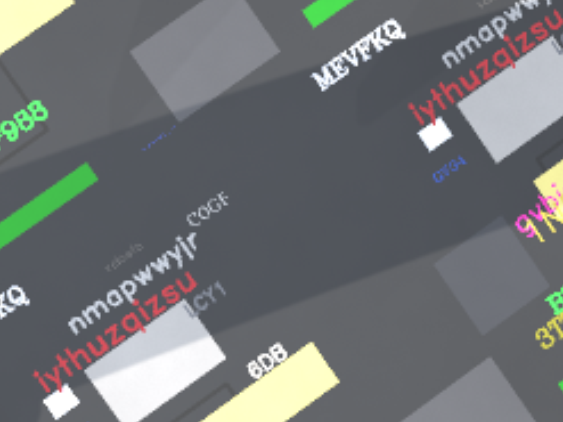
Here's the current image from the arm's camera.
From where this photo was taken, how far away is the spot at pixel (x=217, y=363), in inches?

9.5 inches

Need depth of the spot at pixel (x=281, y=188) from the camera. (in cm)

25.0 centimeters

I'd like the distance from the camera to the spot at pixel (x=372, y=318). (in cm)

26.1 centimeters

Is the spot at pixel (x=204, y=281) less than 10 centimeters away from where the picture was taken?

no

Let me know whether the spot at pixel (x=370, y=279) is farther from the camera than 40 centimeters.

no

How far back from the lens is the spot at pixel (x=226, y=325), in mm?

243 millimeters

